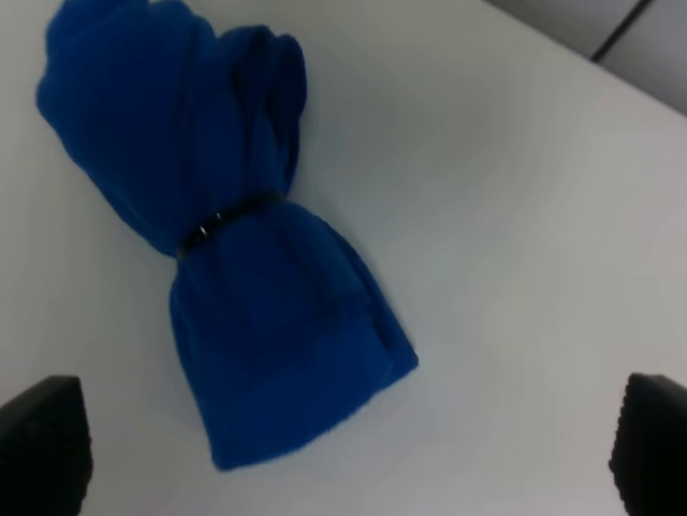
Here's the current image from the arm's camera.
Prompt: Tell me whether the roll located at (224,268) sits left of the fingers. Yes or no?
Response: Yes

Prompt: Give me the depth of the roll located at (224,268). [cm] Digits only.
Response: 20.0

